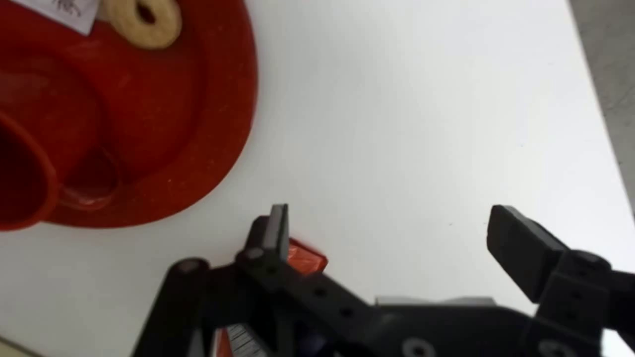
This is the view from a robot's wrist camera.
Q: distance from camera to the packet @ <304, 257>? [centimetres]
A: 33.4 cm
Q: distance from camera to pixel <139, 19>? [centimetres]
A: 21.5 cm
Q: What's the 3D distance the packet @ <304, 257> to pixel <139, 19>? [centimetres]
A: 22.5 cm
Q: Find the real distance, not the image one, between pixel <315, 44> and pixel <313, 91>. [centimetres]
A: 3.1 cm
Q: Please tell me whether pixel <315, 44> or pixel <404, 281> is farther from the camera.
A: pixel <404, 281>
